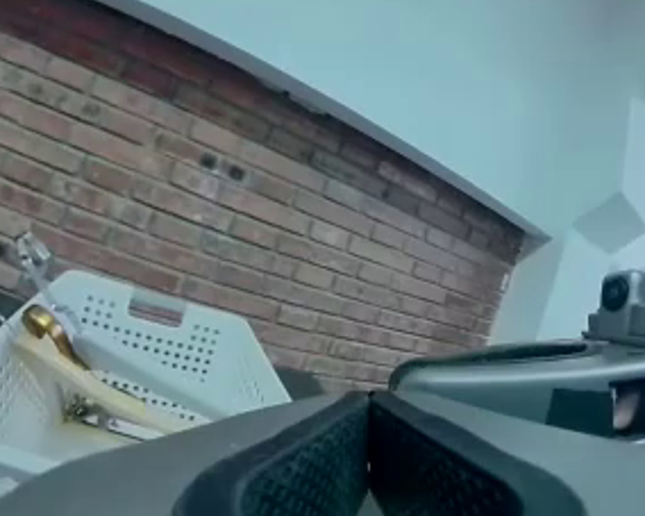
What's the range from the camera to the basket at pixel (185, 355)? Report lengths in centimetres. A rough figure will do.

Depth: 49 cm.

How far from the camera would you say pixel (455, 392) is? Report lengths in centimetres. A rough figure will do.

11 cm, roughly.

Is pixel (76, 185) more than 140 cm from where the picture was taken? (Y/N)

N

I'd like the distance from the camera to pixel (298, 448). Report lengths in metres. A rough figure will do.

I'd say 0.08 m.

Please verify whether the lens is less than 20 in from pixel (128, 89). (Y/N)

N

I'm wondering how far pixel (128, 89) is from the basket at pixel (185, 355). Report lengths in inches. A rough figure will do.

Best guess: 23 in.

